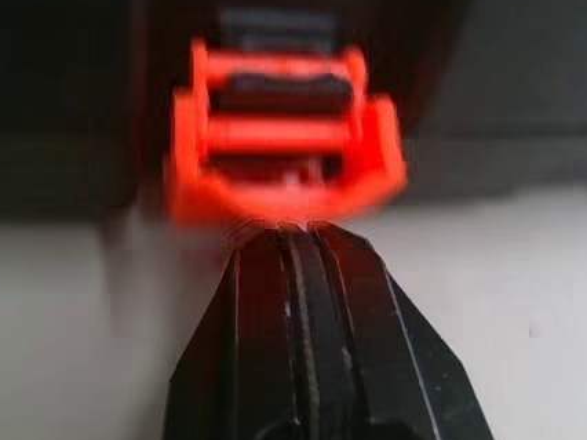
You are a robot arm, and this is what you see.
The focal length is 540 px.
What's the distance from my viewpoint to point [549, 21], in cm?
About 7.0 cm
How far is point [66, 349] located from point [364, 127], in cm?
About 5.7 cm
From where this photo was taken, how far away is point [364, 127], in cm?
About 7.4 cm
